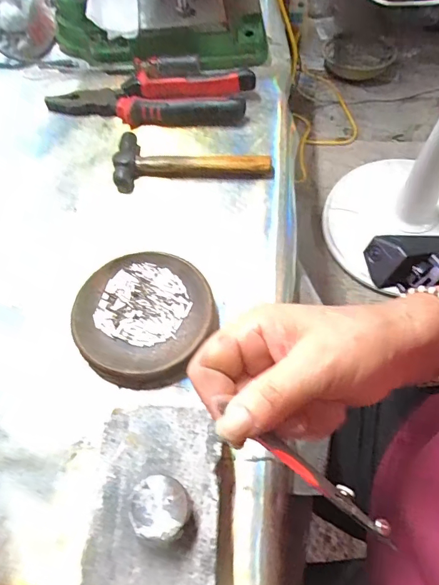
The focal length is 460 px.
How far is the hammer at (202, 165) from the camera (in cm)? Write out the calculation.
Opposite edges: (112, 176), (271, 159)
Physical span across the view: about 16.0 cm
Span in pixels = sqrt((271 - 112)^2 + (176 - 159)^2) = 160 px
Depth = focal length * physical span / span in pixels = 460 * 16.0 / 160 = 46.0 cm
